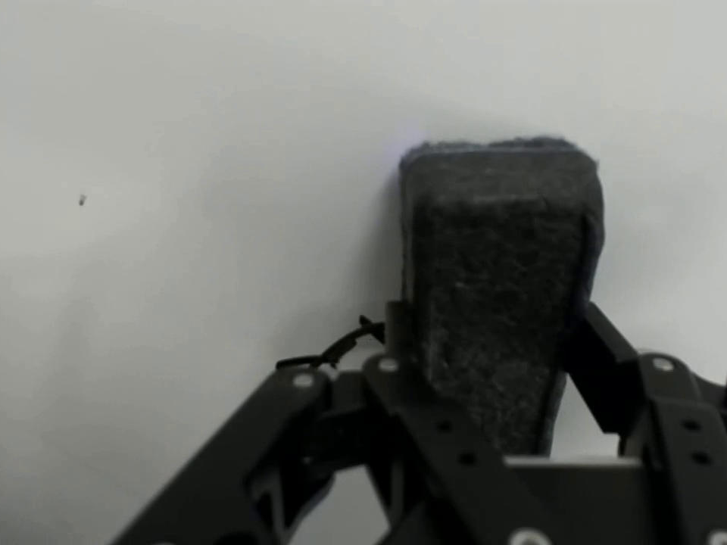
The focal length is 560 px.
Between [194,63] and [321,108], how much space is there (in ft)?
0.138

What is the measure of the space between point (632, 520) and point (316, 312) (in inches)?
5.95

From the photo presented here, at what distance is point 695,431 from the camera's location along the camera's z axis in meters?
0.092

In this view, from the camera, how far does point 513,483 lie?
0.078m

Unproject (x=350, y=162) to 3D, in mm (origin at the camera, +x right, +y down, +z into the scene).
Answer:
(-4, -35, 176)

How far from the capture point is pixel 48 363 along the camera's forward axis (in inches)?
12.72

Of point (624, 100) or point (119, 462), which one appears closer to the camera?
point (624, 100)

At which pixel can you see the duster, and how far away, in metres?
(499, 266), 0.132 metres

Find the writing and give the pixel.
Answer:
(336, 350)

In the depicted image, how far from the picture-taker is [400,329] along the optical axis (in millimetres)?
144

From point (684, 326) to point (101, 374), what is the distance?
283 mm

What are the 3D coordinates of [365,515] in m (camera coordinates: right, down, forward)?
(0.001, 0.130, 0.297)

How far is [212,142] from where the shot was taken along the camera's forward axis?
0.188 metres

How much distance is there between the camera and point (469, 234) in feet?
0.415

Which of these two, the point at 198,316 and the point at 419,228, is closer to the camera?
the point at 419,228

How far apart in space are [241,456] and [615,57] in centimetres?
12.9

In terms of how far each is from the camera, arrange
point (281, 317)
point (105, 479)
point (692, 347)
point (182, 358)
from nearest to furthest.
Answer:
point (692, 347) < point (281, 317) < point (182, 358) < point (105, 479)

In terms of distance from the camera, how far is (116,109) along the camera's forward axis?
0.193 m

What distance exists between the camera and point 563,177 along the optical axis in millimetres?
126
